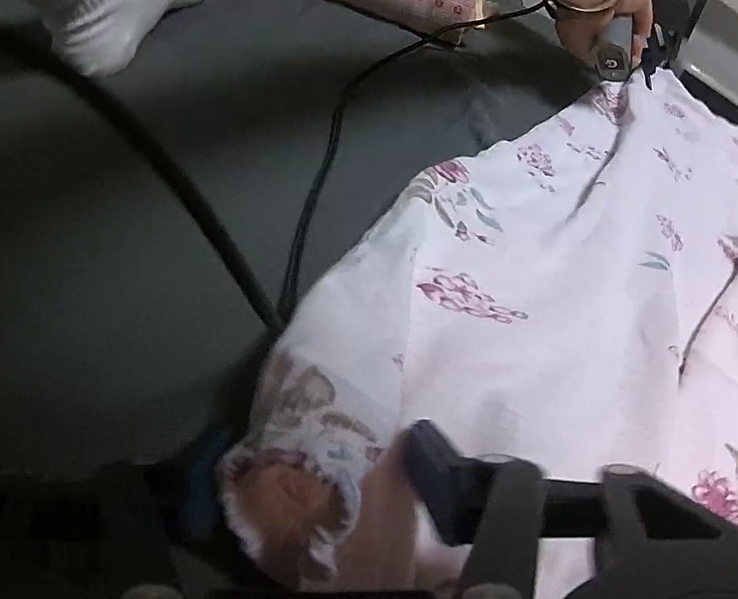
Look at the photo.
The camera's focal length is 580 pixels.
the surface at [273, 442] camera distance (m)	0.131
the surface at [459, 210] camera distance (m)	0.241
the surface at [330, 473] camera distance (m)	0.127
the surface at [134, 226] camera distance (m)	0.214
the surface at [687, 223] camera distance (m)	0.301
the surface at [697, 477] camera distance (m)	0.182
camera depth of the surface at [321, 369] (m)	0.153
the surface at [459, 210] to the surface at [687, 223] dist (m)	0.163
